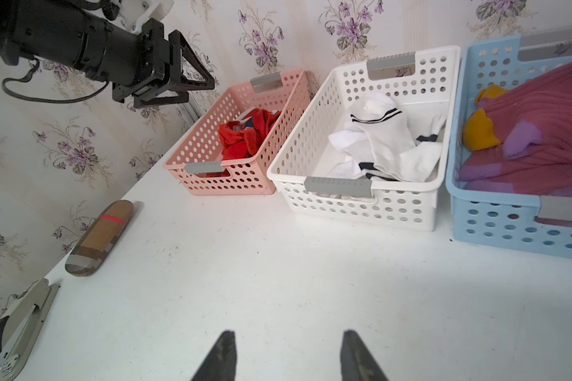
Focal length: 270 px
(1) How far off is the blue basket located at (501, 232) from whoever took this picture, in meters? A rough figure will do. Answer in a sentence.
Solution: The blue basket located at (501, 232) appears at a camera distance of 0.26 meters.
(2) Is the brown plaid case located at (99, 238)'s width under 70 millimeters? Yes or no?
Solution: yes
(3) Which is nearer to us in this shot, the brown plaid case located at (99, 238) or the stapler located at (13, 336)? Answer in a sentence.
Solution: Of the brown plaid case located at (99, 238) and the stapler located at (13, 336), the one in front from the camera's view is the stapler.
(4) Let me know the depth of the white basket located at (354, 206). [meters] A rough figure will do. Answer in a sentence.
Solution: In this image, the depth of the white basket located at (354, 206) is roughly 0.33 meters.
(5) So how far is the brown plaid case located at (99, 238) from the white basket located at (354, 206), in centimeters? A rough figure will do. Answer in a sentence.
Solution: Measured in 3D, the distance from the brown plaid case located at (99, 238) to the white basket located at (354, 206) is 48 centimeters.
